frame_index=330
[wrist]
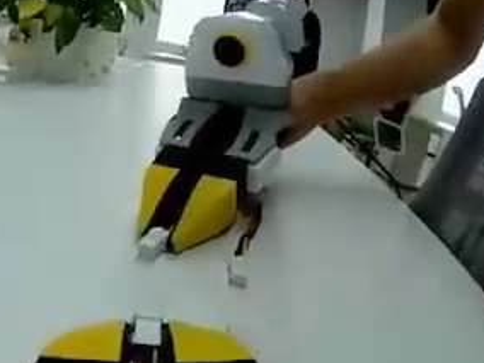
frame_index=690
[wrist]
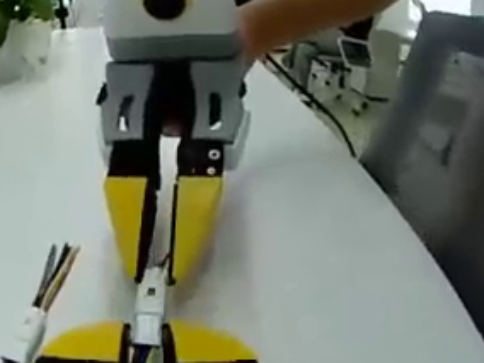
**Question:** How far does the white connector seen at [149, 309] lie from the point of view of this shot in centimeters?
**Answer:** 12.8

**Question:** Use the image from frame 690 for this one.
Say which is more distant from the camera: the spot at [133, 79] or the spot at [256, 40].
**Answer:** spot at [256, 40]

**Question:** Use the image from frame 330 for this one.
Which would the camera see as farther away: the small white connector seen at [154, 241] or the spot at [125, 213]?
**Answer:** spot at [125, 213]

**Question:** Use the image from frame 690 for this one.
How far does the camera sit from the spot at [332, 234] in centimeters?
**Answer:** 24.7

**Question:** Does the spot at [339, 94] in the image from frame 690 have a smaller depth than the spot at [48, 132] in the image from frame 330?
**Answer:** no

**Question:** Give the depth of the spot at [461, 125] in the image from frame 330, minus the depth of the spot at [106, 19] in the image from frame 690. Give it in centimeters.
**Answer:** 16.4

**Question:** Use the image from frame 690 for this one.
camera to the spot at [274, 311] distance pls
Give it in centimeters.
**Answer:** 18.3

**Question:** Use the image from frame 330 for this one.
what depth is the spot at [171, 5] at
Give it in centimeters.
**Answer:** 481.3

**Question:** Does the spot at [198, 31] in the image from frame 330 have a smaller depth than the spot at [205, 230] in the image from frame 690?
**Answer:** no

